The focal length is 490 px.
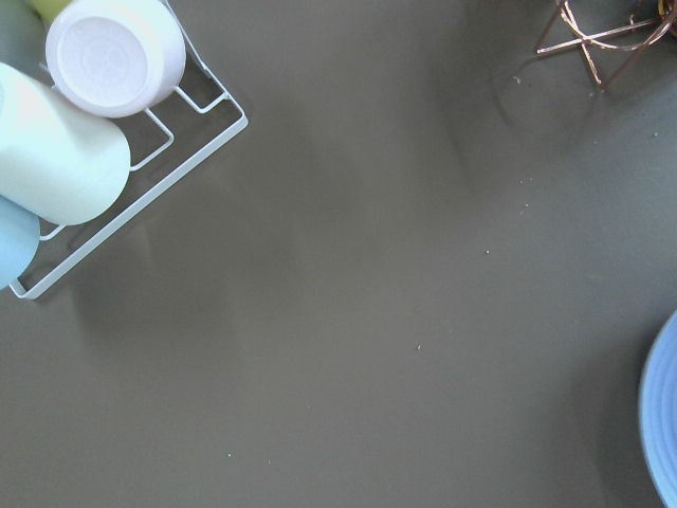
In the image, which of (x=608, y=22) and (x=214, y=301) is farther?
(x=608, y=22)

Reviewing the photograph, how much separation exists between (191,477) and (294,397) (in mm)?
95

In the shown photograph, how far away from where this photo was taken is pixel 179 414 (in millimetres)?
373

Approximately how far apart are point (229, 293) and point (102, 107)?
0.17 metres

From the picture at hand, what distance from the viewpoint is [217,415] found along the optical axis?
37.2 cm

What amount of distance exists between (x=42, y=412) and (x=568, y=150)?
46.1 centimetres

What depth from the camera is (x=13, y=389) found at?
382 millimetres

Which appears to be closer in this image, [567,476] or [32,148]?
[32,148]

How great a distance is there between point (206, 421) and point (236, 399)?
0.090 feet

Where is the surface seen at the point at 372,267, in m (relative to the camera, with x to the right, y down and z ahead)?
(0.027, 0.008, 0.386)

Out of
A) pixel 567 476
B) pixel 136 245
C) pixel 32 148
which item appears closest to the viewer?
pixel 32 148

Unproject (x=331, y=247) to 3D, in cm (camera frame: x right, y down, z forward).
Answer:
(-0.6, -0.8, 39.0)

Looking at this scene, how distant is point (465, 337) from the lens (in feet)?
1.23

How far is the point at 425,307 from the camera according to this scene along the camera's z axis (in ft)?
1.24

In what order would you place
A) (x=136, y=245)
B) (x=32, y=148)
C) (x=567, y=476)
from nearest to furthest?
1. (x=32, y=148)
2. (x=567, y=476)
3. (x=136, y=245)

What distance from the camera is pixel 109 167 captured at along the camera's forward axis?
302 millimetres

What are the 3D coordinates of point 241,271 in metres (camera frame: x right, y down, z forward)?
(-0.077, 0.012, 0.390)

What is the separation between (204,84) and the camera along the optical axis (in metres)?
0.42

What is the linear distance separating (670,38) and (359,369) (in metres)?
0.38

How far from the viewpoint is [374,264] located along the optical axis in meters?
0.39

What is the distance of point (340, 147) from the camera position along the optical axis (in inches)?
15.90

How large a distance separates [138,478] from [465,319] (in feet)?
0.90

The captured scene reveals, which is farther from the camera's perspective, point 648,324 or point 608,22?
point 608,22
